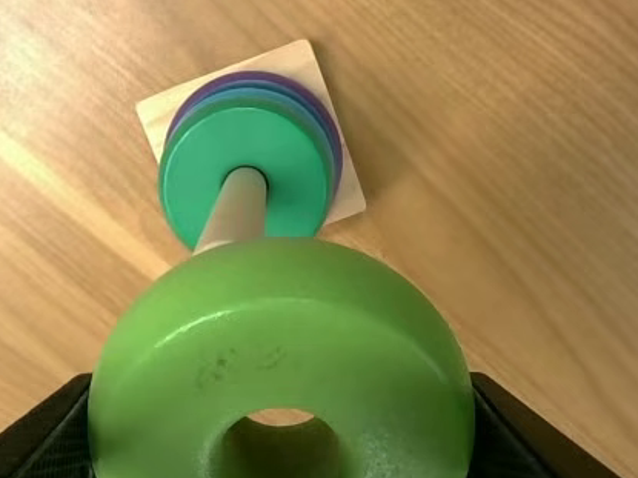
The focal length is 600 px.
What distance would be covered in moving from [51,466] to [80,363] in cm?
25.6

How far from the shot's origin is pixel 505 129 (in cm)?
29.8

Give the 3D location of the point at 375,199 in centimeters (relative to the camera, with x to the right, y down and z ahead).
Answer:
(2.8, -2.0, 30.2)

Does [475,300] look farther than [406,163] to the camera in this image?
Yes

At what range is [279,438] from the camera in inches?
4.00

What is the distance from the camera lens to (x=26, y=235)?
0.29m

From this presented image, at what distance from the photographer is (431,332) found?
8.2 cm

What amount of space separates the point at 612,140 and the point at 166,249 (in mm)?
231

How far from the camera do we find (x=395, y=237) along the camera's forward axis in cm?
30.8

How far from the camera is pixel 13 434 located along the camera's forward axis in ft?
0.23

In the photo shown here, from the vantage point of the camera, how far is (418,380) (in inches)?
3.11

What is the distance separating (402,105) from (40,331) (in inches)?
8.53

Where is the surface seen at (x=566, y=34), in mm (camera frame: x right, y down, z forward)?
(120, -99, 288)

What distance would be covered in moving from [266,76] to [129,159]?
86 mm

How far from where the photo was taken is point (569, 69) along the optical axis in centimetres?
29.3

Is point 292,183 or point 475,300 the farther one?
point 475,300

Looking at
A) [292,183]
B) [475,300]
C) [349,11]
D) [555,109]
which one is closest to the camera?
[292,183]
